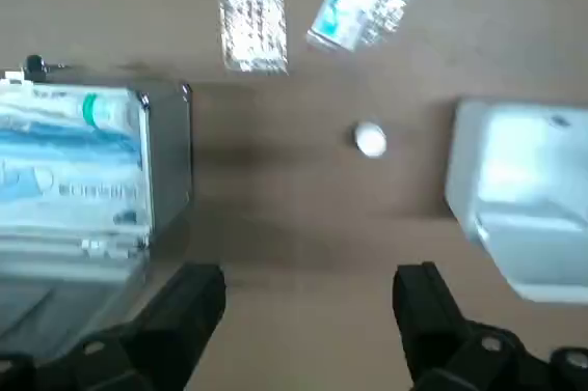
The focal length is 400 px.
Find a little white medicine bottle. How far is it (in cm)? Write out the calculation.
Pixel: (371, 139)
Opposite edges: (370, 122), (370, 157)
Span in the image = 157 − 122 = 35 px
Physical span ≈ 4.1 cm
Depth = focal length × physical span ÷ span in the image = 400 × 4.1 ÷ 35 = 46.9 cm
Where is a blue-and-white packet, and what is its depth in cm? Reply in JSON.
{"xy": [363, 0], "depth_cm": 47.4}
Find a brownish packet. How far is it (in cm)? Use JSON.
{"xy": [255, 22], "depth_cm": 48.2}
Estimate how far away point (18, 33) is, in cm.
49.1
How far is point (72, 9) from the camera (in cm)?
48.2
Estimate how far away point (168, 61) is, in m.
0.50
